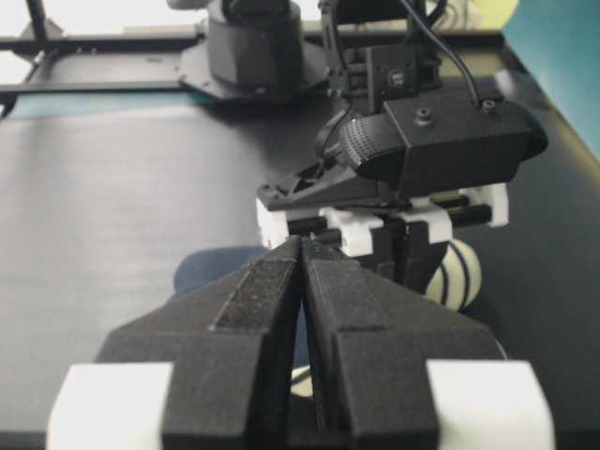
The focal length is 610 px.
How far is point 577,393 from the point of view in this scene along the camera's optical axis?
432 mm

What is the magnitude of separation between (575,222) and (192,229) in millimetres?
370

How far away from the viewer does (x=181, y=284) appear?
1.700 ft

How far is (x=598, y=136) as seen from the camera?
2.300 feet

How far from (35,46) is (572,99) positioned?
0.80 meters

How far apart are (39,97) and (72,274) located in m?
0.39

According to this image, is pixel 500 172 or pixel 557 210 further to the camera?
pixel 557 210

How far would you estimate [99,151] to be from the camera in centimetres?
70.3

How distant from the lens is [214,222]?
1.949ft

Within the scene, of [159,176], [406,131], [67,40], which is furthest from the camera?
[67,40]

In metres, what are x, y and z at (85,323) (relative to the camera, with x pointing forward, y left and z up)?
(0.489, 0.169, -0.072)

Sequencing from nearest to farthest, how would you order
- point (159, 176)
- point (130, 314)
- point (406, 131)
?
point (406, 131)
point (130, 314)
point (159, 176)

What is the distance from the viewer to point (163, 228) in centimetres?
58.8

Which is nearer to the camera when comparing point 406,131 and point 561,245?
point 406,131

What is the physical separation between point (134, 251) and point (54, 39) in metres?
0.57

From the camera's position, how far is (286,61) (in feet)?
2.61

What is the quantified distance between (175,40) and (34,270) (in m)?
0.54

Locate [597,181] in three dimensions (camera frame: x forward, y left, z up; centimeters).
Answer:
(64.7, -32.1, 5.6)

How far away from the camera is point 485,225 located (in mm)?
587

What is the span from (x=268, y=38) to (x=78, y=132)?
262 mm

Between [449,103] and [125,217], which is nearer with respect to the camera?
[449,103]

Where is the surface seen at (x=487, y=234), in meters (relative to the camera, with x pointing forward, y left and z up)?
(0.575, -0.181, -0.001)

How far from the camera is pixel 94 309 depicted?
0.50 m
